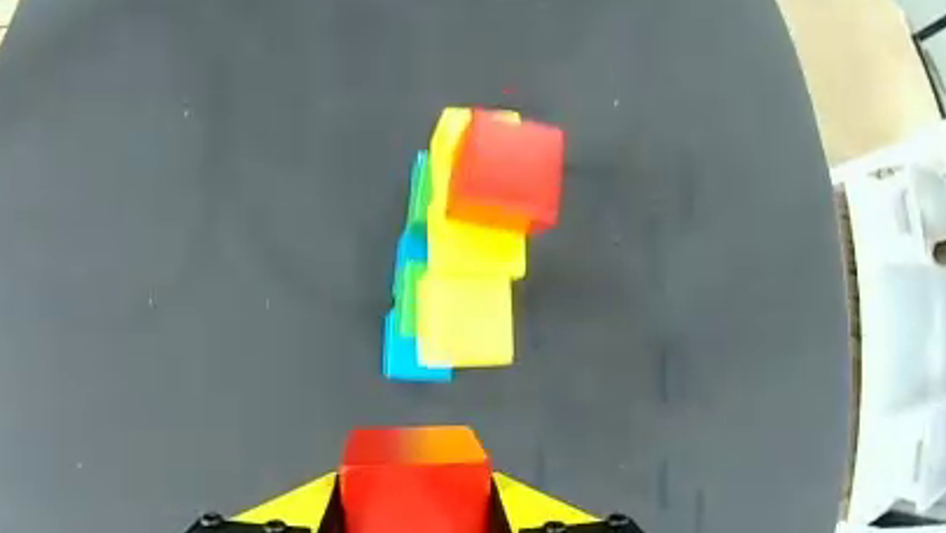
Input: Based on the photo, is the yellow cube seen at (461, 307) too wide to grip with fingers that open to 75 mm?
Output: no
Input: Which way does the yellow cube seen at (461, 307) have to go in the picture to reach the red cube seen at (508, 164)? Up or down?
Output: up
